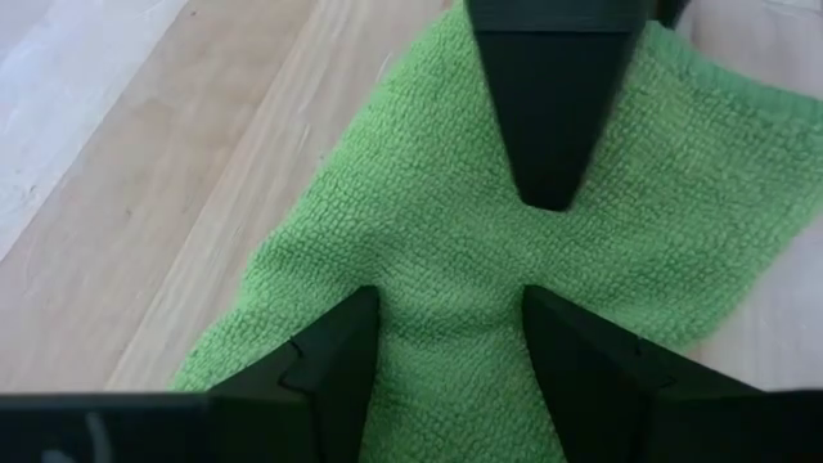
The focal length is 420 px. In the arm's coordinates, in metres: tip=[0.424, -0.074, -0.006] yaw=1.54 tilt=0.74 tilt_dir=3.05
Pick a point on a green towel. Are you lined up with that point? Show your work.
Green towel: at (444, 347)
Spot straight below the gripper: (453, 308)
Error right in the image: about -0.004 m
Error up in the image: about -0.010 m
Image right, in the arm's axes = (cos(yaw), sin(yaw)) = (cos(1.54), sin(1.54)) = (0.031, 1.000)
Image up, in the arm's axes = (-sin(yaw), cos(yaw)) = (-1.000, 0.031)
Move = error right * image right + error up * image up = -0.004 * (0.031, 1.000) + (-0.010) * (-1.000, 0.031) = (0.010, -0.004) m
Target = tip + move = (0.424, -0.074) + (0.010, -0.004) = (0.434, -0.078) m
Distance to move = sqrt(0.010^2 + (-0.004)^2) = 0.011 m
Lined up (within 0.02 m)? 0.011 < 0.02, so yes
